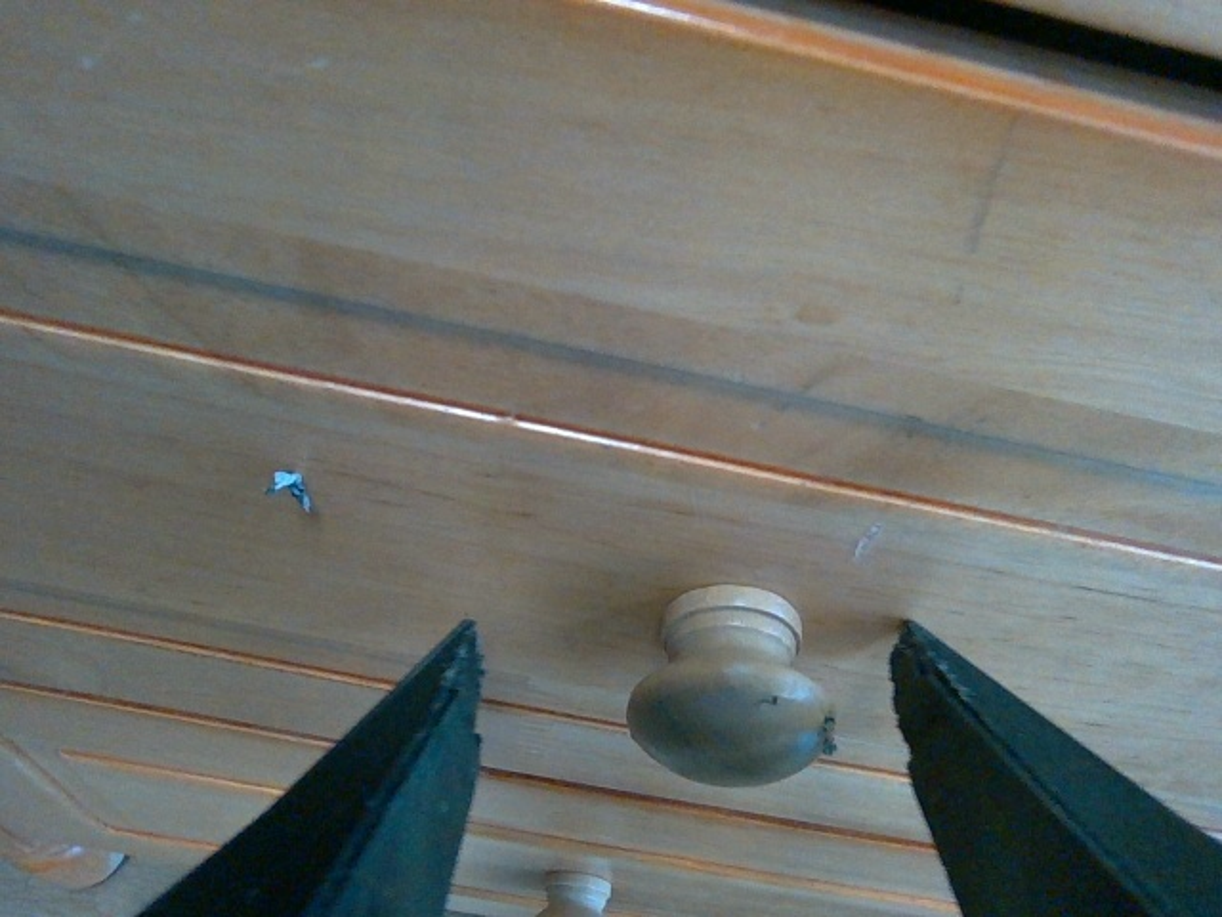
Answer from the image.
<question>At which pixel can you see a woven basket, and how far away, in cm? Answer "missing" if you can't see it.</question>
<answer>missing</answer>
